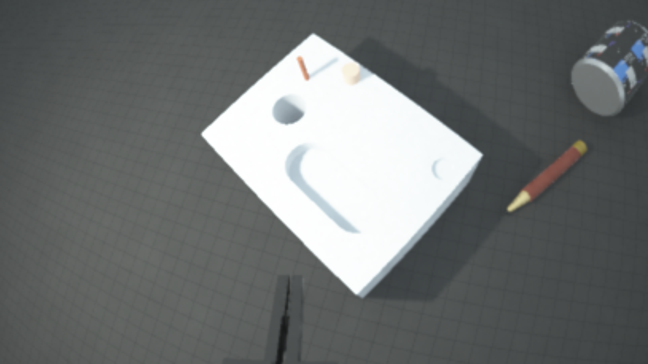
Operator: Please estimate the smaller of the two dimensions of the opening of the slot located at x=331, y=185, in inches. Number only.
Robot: 1.7
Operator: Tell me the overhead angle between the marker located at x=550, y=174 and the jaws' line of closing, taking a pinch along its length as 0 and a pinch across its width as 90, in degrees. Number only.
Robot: 31
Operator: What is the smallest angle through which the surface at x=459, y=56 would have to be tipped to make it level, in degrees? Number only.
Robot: 0
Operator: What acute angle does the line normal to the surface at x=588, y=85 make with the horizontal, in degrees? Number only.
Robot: 0
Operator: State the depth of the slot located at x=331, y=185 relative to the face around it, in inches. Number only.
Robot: 0.6
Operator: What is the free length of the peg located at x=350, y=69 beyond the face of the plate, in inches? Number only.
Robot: 0.6
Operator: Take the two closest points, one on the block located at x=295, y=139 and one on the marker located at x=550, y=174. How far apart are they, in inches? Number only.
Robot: 1.9
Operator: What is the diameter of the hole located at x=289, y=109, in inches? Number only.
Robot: 1.4
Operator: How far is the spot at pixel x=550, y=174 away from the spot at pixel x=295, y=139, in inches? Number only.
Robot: 10.2
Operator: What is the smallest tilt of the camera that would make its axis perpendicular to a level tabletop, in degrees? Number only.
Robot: 22
